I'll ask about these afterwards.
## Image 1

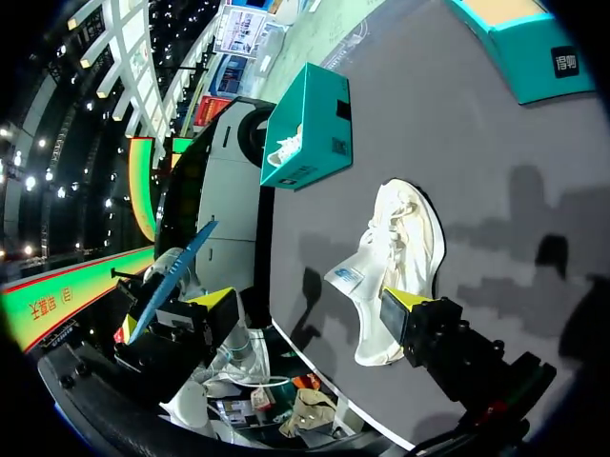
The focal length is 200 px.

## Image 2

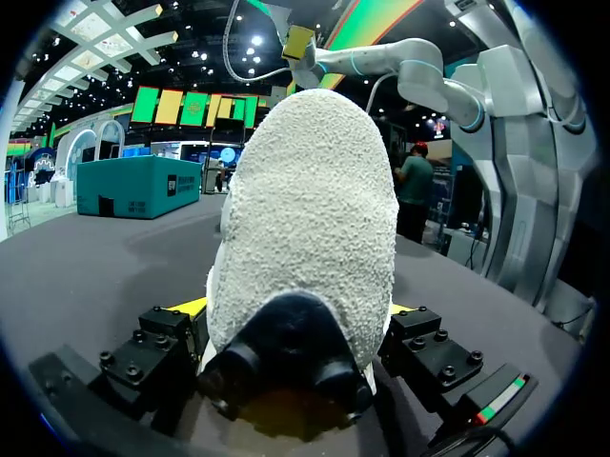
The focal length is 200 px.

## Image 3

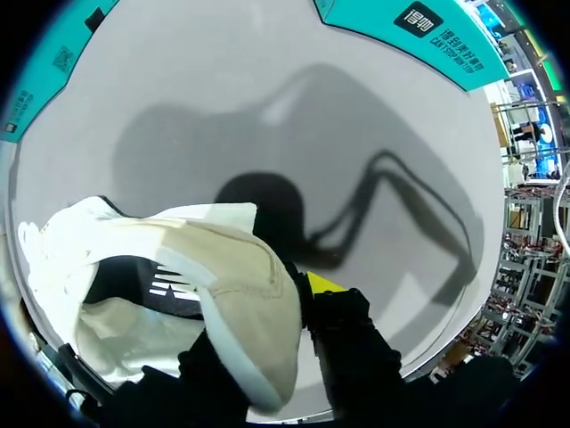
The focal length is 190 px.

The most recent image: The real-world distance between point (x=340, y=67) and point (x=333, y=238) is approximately 0.17 metres.
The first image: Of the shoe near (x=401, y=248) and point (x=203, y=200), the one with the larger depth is point (x=203, y=200).
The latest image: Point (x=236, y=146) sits 0.14 metres from the camera.
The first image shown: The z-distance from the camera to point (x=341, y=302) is 0.47 metres.
